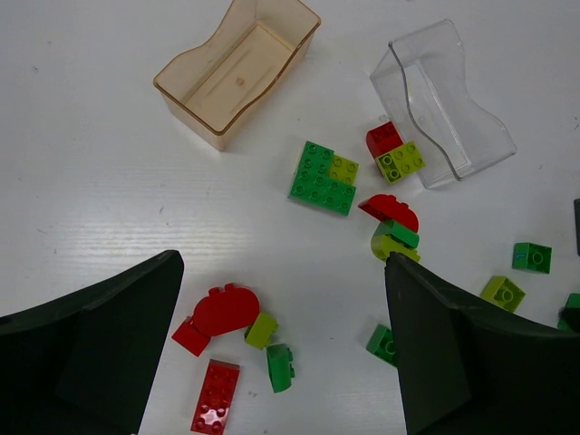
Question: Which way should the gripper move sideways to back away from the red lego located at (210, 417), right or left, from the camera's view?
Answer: right

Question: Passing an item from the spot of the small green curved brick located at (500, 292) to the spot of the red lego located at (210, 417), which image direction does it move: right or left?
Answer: left

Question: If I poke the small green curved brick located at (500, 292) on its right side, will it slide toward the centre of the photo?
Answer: yes

